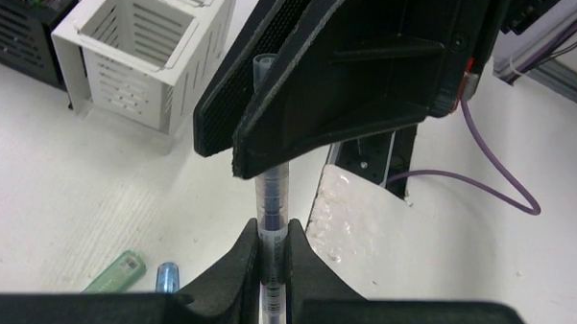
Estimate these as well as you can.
1. How far must you still advance to be level with the white organiser near column 140, row 43?
A: 30.8 cm
B: 47.2 cm
C: 20.0 cm
D: 13.1 cm
A
2. Would moving the gripper 30 cm in its pointing direction leave it still before the black perforated two-compartment organiser box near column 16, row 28?
A: Yes
B: No
B
3. How far do I need to slide sideways to line up with the white organiser near column 140, row 43?
A: right by 15.8 cm
B: left by 15.8 cm
B
4. To grab the black perforated two-compartment organiser box, do I steer left or right?
A: left
B: right
A
